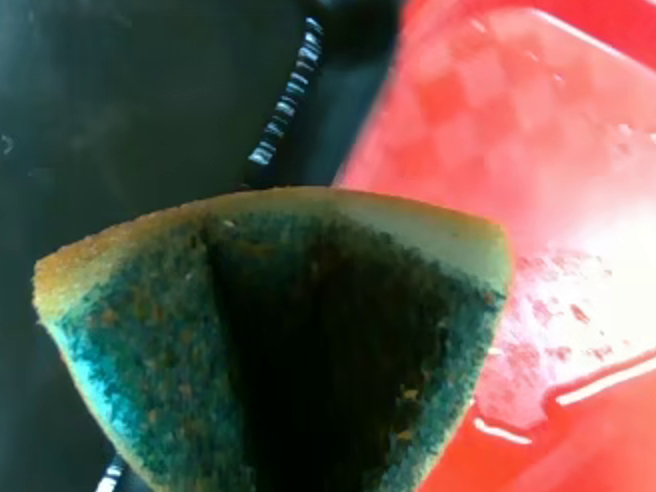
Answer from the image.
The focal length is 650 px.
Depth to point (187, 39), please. From where the picture was taken, point (187, 39) is about 15.1cm away.
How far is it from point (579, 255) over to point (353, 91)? Point (579, 255) and point (353, 91) sit about 9.1cm from each other.
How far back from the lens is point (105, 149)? The camera is separated from point (105, 149) by 15.3cm.
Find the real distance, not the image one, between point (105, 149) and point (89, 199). Measured point to point, point (105, 149) and point (89, 199) are 1.3cm apart.
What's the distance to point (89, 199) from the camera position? Point (89, 199) sits 15.5cm from the camera.
